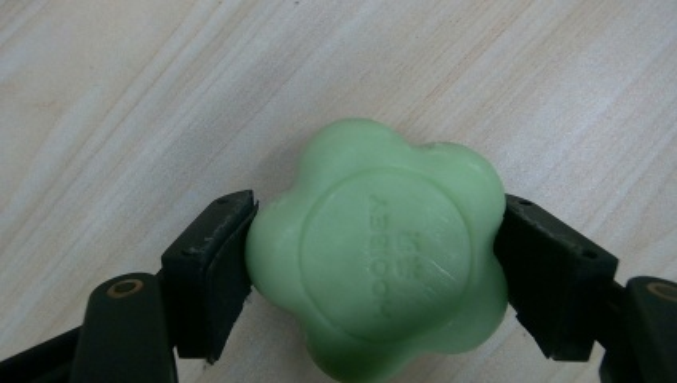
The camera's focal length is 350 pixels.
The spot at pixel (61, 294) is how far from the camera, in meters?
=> about 0.113 m
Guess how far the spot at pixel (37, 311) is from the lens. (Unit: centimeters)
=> about 11.3 cm
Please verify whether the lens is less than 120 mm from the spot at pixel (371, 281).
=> yes
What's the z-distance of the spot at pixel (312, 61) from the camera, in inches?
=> about 4.4 in
